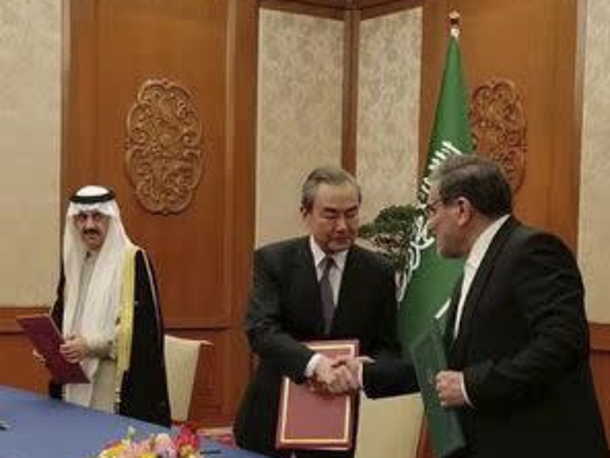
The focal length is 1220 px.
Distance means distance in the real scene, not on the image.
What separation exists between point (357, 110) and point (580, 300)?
22.3 feet

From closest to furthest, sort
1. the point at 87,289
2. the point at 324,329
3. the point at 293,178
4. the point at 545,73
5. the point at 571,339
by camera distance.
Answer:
the point at 571,339 < the point at 324,329 < the point at 87,289 < the point at 545,73 < the point at 293,178

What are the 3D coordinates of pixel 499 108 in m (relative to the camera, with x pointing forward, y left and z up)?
(8.04, -1.27, 0.78)

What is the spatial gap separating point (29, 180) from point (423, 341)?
582cm

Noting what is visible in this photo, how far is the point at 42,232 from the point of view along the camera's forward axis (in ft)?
26.6

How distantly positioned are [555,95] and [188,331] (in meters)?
3.05

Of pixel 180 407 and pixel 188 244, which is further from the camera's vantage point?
pixel 188 244

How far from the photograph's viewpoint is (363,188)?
9.15 metres

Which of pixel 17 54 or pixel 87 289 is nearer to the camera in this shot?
pixel 87 289

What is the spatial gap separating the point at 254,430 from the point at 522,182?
4.46 m

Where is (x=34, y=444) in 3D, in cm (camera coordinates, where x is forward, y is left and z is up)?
(342, 77, -61)

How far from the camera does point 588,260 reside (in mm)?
7409

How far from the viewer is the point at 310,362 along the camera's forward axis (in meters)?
3.34

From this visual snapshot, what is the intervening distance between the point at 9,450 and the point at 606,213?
481cm

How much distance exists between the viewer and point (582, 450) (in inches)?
103

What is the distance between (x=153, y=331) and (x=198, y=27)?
468 cm

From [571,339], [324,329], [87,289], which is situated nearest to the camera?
[571,339]

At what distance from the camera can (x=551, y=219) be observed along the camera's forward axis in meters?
7.66

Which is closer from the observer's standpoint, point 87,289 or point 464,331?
point 464,331

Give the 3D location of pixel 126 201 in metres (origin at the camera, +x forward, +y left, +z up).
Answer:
(8.47, 1.23, 0.19)

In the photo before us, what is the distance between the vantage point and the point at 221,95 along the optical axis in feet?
29.2

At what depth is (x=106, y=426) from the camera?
381cm

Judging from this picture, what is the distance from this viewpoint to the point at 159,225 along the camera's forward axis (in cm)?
861
